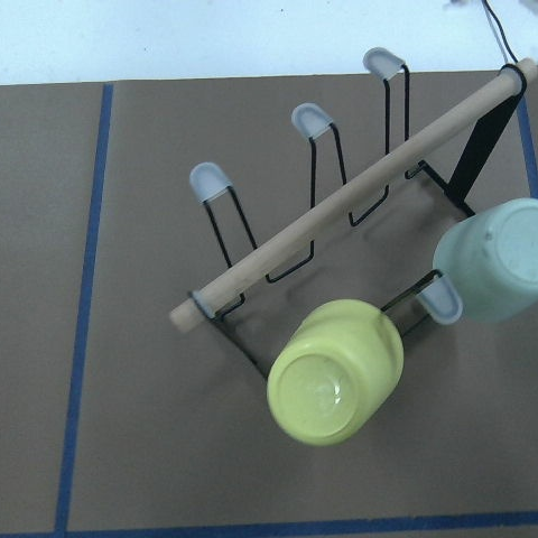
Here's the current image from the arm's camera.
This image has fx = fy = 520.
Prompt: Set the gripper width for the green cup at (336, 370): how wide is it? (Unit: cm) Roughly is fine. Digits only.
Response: 6

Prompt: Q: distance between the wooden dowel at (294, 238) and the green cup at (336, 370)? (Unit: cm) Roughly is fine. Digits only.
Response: 7

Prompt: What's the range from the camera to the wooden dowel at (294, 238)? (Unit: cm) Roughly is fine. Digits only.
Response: 28

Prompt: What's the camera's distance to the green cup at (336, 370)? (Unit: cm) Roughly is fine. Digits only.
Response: 27

